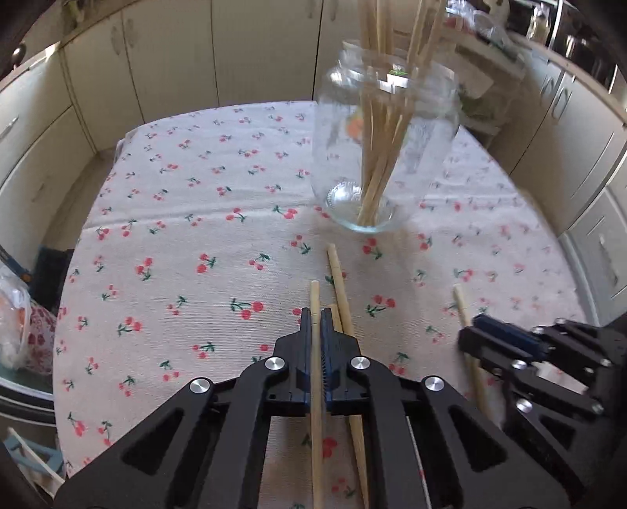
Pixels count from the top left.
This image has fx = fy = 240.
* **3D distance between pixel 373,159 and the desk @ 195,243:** 127 millimeters
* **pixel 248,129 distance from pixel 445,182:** 220 millimeters
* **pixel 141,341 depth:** 112 millimeters
